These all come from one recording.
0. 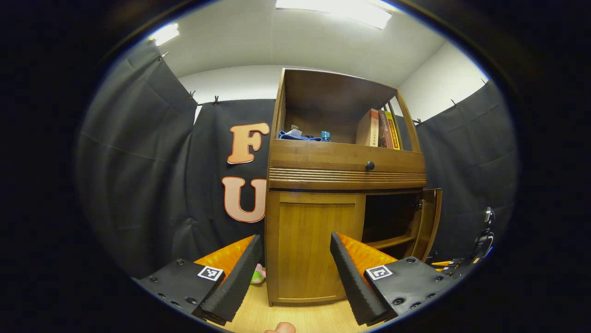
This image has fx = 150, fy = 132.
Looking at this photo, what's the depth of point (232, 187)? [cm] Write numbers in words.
Eighty-six centimetres
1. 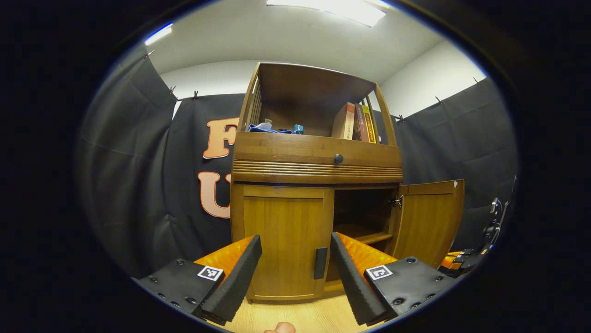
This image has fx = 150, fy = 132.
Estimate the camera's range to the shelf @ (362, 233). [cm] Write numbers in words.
Fifty-three centimetres
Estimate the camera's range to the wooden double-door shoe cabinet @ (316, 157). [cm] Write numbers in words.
Forty centimetres
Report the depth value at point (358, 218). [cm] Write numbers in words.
Sixty-nine centimetres
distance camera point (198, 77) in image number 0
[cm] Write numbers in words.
One hundred sixty-five centimetres
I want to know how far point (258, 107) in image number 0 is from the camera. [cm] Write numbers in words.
One hundred five centimetres
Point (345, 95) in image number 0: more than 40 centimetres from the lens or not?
Yes
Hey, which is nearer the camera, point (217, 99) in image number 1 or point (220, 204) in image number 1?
Point (220, 204) in image number 1
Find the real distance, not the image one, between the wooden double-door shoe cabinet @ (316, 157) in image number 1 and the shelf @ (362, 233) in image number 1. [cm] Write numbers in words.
Forty-four centimetres
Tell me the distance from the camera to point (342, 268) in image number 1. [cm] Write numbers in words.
Nine centimetres
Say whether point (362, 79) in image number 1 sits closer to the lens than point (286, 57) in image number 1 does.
Yes
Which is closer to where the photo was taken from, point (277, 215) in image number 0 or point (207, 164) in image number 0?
Point (277, 215) in image number 0
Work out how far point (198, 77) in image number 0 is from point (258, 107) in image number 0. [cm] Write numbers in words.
One hundred ninety-four centimetres
